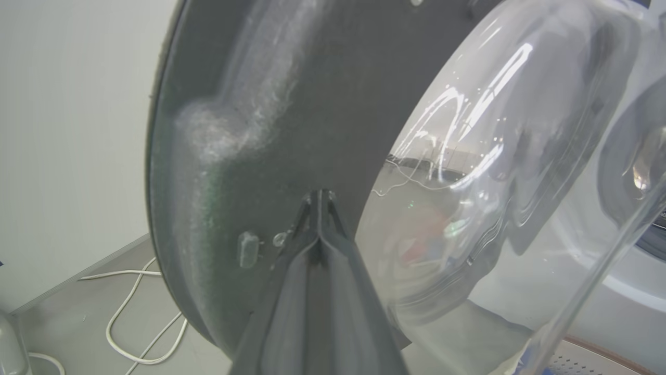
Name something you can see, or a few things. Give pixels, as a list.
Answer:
- bowl (494, 157)

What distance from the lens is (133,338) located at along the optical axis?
1.783 feet

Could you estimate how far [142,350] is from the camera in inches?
20.67
